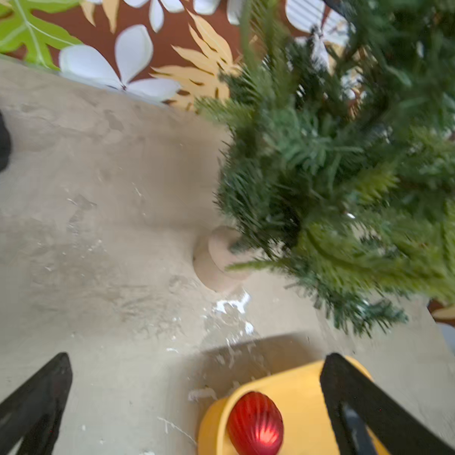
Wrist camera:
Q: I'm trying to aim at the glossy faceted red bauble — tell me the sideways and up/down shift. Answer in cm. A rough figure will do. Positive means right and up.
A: [6, -19]
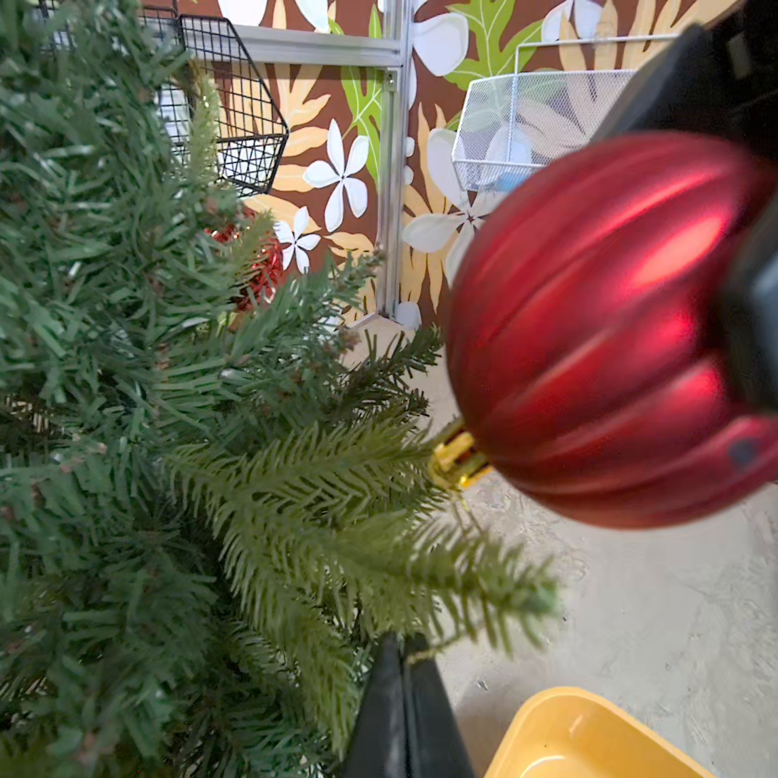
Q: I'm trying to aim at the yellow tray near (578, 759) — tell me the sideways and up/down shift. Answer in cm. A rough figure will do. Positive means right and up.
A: [12, -27]
